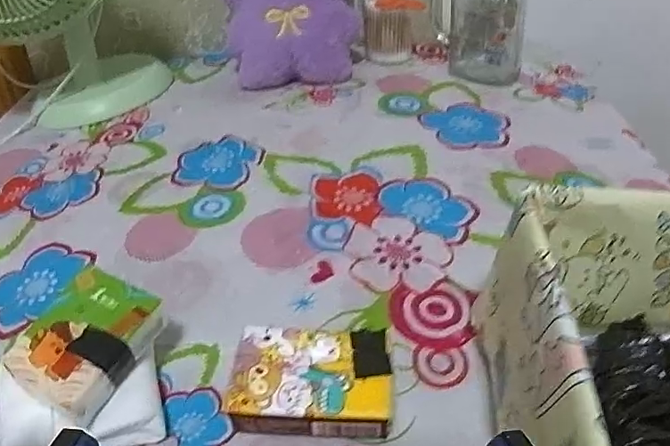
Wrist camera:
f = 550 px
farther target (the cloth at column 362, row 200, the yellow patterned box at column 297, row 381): The cloth
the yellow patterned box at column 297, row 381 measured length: 7.3 cm
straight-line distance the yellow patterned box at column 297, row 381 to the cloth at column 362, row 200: 18.0 cm
